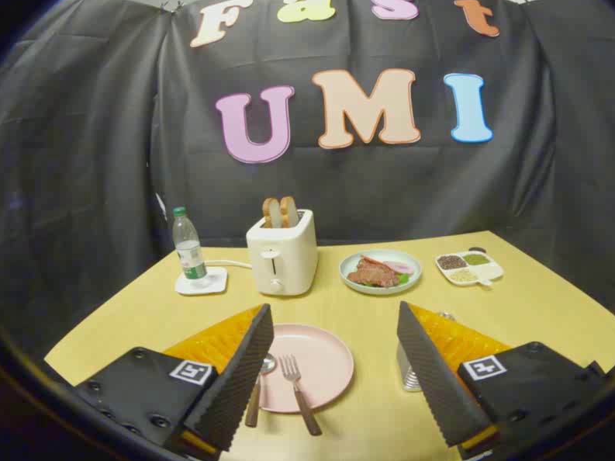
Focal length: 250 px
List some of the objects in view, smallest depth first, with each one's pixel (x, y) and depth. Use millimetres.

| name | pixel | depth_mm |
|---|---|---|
| fork | [288, 365] | 318 |
| pink plate | [326, 365] | 320 |
| white toaster | [283, 261] | 497 |
| plastic water bottle | [184, 235] | 510 |
| white divided sauce dish | [492, 270] | 536 |
| plate of meat | [370, 272] | 564 |
| bread slice | [271, 207] | 576 |
| bread slice | [289, 215] | 579 |
| colorful letter | [389, 98] | 794 |
| colorful letter | [471, 127] | 800 |
| colorful letter | [232, 108] | 803 |

